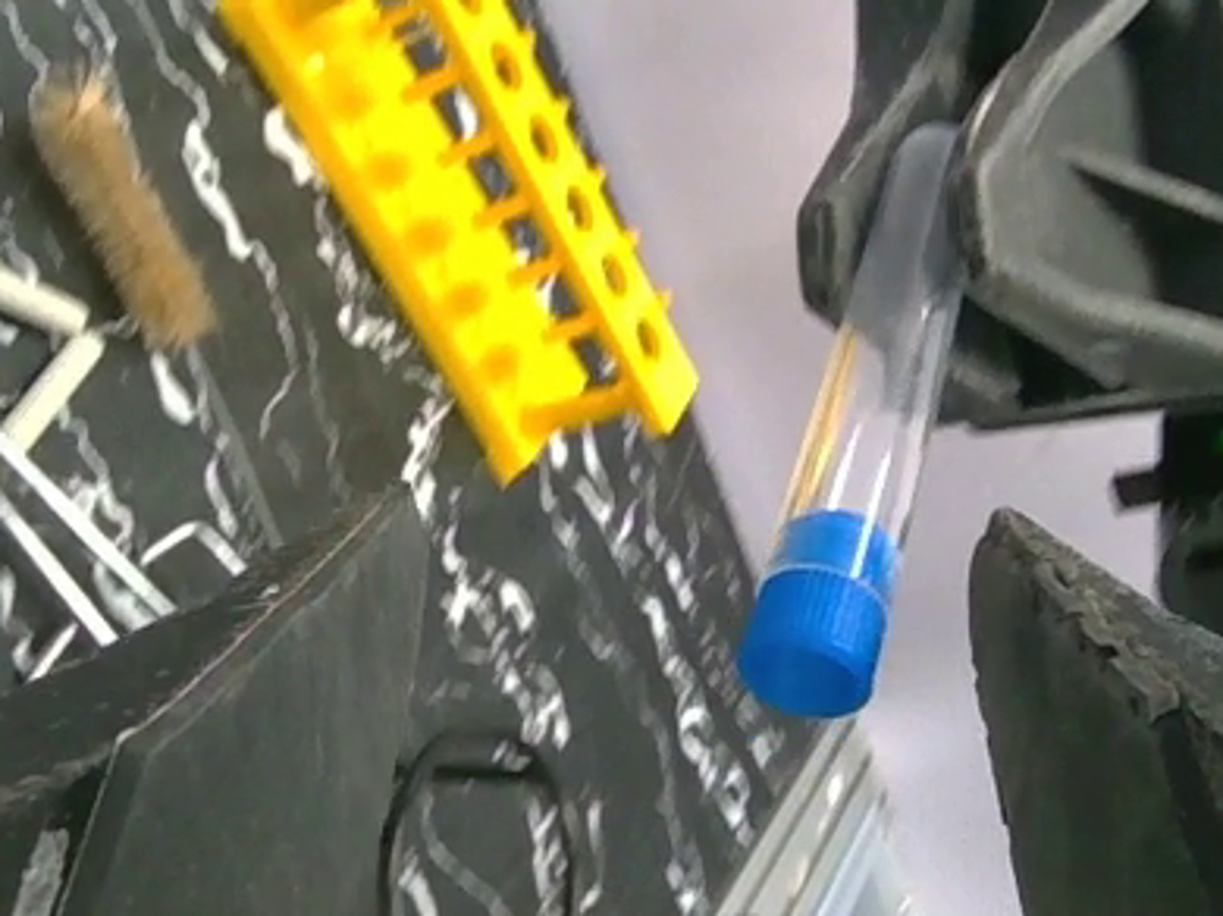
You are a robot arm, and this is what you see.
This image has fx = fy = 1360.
Query: To drag the blue-capped vial toward the centre of the photo, which way should it be pulled, right or left?
A) left
B) right
Result: A
Query: Suppose the image is cut in two down the middle and only the right piece is saved. Is the blue-capped vial in the saved piece?
A) yes
B) no
Result: A
